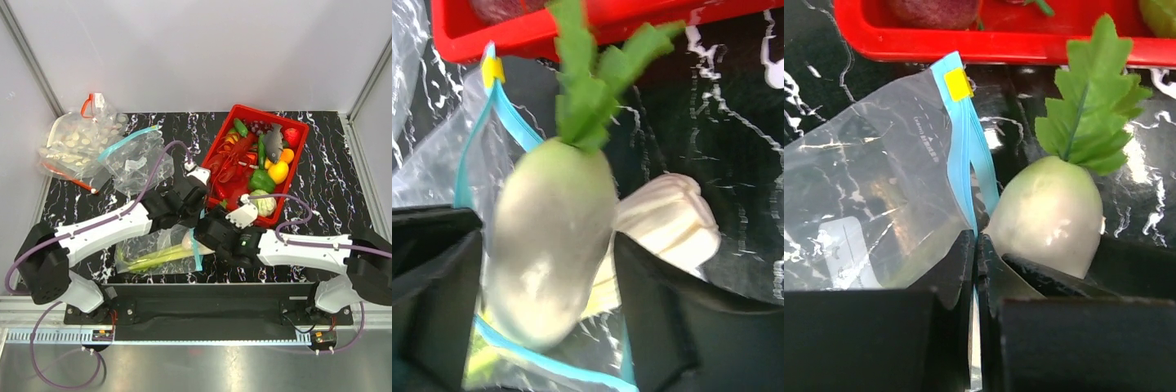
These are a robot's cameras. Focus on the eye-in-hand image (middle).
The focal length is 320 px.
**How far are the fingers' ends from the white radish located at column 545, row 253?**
1.9 cm

